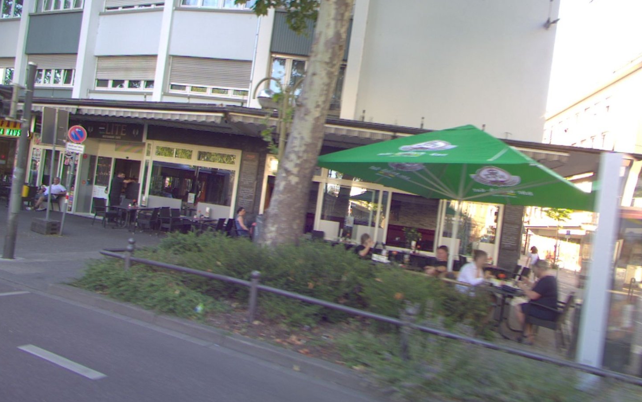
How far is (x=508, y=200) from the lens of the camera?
8.96 metres

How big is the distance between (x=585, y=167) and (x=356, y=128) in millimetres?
6591

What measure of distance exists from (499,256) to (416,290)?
31.1ft

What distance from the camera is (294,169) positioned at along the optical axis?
7.15m

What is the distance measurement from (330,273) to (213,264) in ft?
5.12

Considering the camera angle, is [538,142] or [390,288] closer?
[390,288]

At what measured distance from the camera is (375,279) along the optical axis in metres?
5.80

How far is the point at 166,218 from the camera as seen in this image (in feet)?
43.9

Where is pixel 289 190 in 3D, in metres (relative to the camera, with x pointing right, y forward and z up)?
(-0.50, 7.10, 0.17)

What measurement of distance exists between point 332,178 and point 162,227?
5.42 metres

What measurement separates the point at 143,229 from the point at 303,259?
1003cm

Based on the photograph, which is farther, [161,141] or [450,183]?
[161,141]

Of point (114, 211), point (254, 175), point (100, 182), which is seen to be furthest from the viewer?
point (100, 182)

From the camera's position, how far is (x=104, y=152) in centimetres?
1699

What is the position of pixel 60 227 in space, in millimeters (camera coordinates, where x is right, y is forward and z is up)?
(-6708, 11515, -676)

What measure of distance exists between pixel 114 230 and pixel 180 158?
3.10m

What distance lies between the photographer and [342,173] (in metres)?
8.48

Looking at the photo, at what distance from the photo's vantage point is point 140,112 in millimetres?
12385

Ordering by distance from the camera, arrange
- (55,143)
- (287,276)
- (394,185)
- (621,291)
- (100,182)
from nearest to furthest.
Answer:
(621,291), (287,276), (394,185), (55,143), (100,182)

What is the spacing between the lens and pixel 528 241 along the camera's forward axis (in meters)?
51.1

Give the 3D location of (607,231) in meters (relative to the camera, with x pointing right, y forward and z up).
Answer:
(2.85, 4.23, -0.29)

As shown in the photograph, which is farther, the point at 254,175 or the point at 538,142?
the point at 254,175

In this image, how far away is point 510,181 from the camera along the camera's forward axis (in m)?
8.40
